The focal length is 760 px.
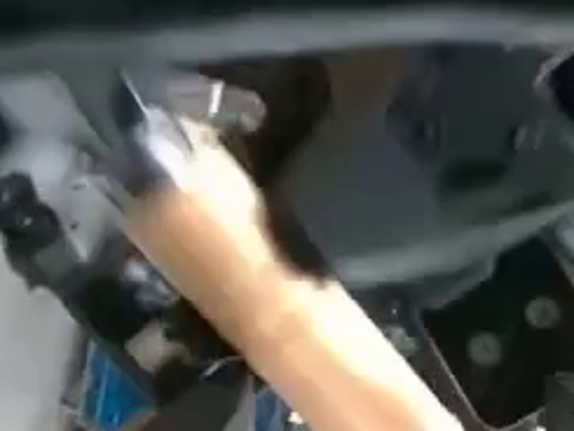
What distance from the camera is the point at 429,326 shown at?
0.20 m

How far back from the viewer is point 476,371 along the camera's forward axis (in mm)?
194

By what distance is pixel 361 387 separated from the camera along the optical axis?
121 mm

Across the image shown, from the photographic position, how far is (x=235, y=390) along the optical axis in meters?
0.09

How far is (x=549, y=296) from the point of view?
19.1 centimetres
